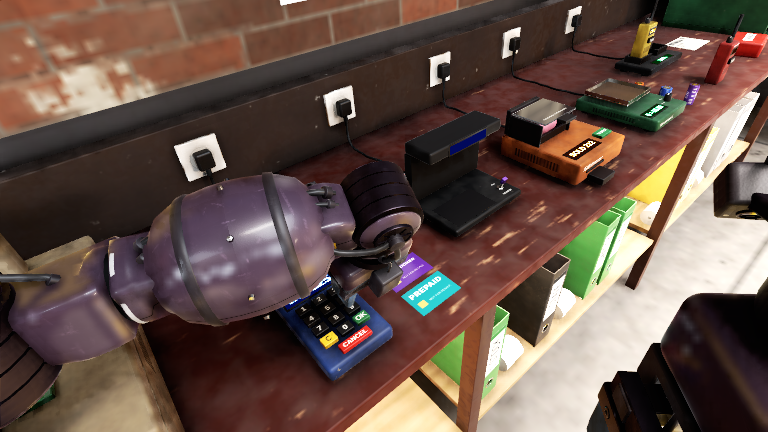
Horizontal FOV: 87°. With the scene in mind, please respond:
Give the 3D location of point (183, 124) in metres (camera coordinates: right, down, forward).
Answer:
(-0.404, -0.184, 0.811)

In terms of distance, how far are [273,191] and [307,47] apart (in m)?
0.744

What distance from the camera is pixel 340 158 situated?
103.7 centimetres

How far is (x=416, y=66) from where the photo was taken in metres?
1.140

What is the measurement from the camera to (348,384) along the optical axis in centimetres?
54.7

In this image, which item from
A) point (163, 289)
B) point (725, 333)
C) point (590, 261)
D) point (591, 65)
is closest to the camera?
point (725, 333)

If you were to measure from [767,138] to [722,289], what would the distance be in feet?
5.342

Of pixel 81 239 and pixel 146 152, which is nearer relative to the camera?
pixel 81 239

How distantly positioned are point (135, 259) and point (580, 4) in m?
1.748

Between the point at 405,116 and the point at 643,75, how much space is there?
825 millimetres

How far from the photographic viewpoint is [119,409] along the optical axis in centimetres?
40.3

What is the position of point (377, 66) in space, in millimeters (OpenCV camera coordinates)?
(-17, -391, 1053)

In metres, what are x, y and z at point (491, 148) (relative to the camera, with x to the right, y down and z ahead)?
(0.274, -0.172, 1.026)

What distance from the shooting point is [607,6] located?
166.5 centimetres

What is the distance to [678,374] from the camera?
0.142 metres

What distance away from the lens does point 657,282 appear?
174.0cm

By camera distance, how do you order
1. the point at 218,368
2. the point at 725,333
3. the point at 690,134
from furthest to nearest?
1. the point at 690,134
2. the point at 218,368
3. the point at 725,333

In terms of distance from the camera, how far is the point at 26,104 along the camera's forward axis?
26.97 inches

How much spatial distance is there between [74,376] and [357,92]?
0.832m

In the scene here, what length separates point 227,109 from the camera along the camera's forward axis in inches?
33.63

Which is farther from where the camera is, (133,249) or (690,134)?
(690,134)

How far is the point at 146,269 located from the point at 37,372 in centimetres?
10.9

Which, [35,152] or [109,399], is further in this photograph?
[35,152]
